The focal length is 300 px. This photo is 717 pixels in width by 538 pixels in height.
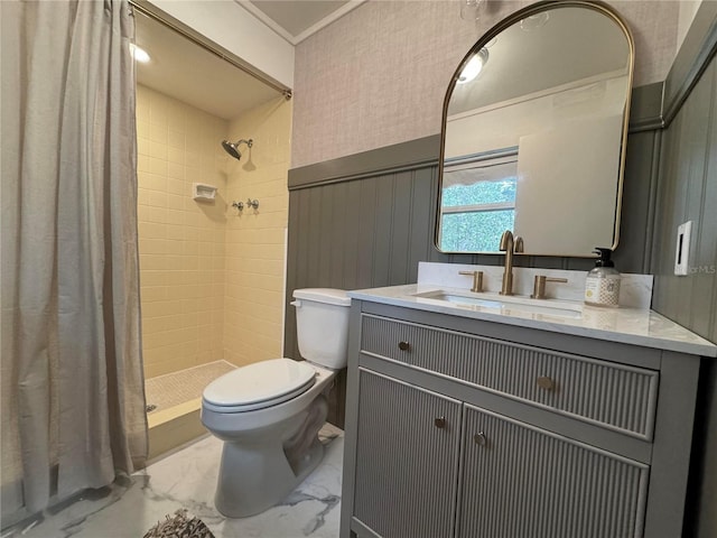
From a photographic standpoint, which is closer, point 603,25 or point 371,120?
point 603,25

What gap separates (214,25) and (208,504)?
219 cm

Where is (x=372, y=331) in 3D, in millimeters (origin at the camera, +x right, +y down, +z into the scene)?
(45, 200, 958)

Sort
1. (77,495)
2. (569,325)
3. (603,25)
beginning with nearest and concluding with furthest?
(569,325) → (603,25) → (77,495)

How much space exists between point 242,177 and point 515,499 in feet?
8.02

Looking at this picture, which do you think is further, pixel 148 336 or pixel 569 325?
pixel 148 336

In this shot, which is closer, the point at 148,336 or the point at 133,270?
the point at 133,270

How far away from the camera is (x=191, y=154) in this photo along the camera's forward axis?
2.31 meters

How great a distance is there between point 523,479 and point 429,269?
2.69 feet

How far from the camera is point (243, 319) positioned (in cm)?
239

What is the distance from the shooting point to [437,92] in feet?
4.36

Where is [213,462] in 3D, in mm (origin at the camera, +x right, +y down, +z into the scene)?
(-682, 909, 1398)

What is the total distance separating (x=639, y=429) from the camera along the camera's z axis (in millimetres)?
561

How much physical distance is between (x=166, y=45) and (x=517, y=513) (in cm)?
244

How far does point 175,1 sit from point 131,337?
1.52 metres

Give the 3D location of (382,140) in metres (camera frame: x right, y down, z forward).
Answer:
(0.12, -0.65, 1.50)

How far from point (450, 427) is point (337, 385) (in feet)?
3.24

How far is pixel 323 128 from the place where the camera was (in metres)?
1.75

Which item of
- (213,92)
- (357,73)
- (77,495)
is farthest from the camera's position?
(213,92)

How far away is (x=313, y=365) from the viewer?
4.68ft

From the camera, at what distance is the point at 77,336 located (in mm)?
1097

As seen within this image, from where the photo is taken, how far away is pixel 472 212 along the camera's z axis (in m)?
1.24

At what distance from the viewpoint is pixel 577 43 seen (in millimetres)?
1037
